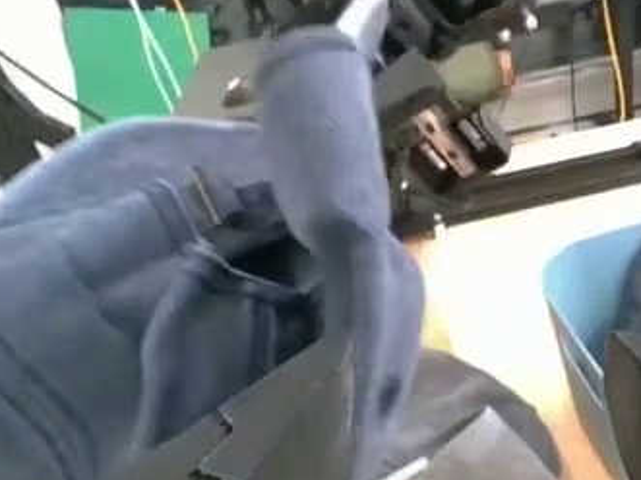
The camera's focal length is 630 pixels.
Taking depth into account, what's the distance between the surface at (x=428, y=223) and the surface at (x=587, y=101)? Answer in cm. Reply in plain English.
The distance of the surface at (x=428, y=223) from the surface at (x=587, y=101) is about 273.8 centimetres.
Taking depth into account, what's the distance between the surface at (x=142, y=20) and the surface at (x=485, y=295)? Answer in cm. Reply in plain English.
The distance of the surface at (x=142, y=20) from the surface at (x=485, y=295) is about 325.1 centimetres.
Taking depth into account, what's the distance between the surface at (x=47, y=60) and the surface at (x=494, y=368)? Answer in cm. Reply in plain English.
The distance of the surface at (x=47, y=60) from the surface at (x=494, y=368) is about 363.7 centimetres.
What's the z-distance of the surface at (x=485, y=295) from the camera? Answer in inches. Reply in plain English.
The surface at (x=485, y=295) sits 23.8 inches from the camera.
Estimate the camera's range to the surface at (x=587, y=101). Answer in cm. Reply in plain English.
The surface at (x=587, y=101) lies at roughly 305.9 centimetres from the camera.
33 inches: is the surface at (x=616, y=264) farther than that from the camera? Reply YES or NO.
NO.
